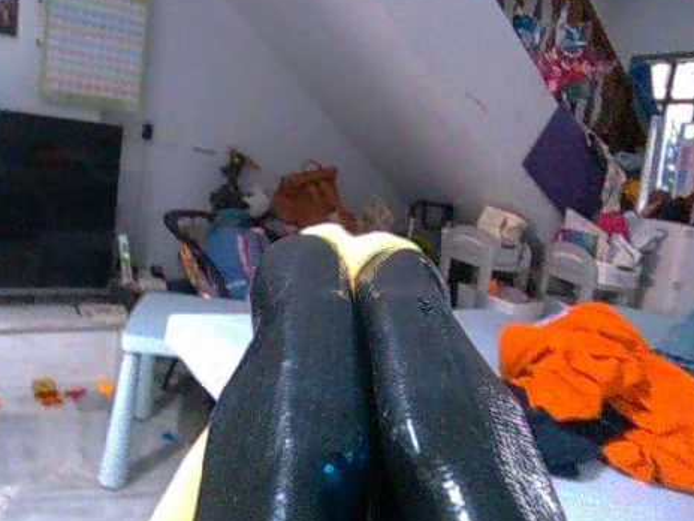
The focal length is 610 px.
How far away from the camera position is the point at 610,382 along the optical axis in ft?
2.436

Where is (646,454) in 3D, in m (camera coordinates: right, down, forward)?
(0.342, 0.222, 0.727)

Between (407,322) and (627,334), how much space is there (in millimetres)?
838

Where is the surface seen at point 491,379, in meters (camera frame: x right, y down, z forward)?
(0.016, 0.013, 0.068)

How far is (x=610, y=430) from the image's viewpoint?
75.9 centimetres

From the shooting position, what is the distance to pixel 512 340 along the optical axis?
0.840 meters

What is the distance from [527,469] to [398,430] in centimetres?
1.3

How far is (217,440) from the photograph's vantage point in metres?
0.066

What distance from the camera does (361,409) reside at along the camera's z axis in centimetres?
6.4

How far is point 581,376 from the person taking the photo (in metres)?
0.750

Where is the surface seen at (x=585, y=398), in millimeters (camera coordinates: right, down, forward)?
(278, 162, 738)

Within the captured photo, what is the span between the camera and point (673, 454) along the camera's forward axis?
2.378ft

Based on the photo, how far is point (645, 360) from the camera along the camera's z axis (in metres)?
0.806

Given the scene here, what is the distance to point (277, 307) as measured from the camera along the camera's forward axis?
75 mm
